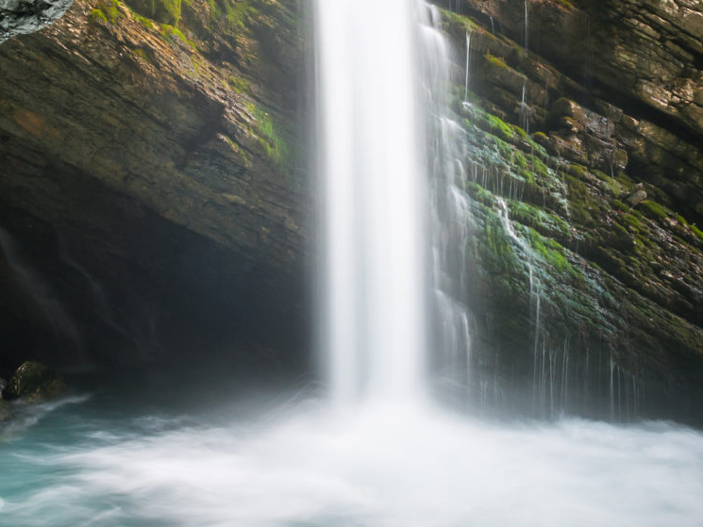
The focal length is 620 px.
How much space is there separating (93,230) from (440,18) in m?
8.02

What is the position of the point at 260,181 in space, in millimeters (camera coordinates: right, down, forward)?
(-1653, -1485, 10863)

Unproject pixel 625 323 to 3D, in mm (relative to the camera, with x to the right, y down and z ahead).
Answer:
(4857, 988, 12345)

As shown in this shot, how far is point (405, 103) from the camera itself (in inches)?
477

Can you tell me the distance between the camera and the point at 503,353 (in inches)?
508

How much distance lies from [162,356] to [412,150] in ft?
23.3

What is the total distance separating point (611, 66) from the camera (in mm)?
11952

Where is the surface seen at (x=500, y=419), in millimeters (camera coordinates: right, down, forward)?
(2784, 2945, 13189)

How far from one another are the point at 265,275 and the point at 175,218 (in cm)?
251

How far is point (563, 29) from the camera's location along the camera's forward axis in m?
12.0

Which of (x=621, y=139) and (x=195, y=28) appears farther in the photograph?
(x=621, y=139)

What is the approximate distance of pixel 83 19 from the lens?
800 cm

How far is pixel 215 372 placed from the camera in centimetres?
1383

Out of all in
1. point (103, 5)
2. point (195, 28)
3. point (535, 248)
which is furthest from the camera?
point (535, 248)

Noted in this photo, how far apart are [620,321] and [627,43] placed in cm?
510

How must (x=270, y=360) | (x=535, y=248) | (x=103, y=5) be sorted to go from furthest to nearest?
(x=270, y=360), (x=535, y=248), (x=103, y=5)

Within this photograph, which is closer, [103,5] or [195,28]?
[103,5]

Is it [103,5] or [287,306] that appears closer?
[103,5]

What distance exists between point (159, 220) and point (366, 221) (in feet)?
13.1

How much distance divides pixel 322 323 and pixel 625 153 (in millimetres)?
6586

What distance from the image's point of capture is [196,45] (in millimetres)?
9890

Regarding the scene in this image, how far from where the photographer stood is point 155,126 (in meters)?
9.53

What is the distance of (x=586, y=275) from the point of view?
39.5 ft
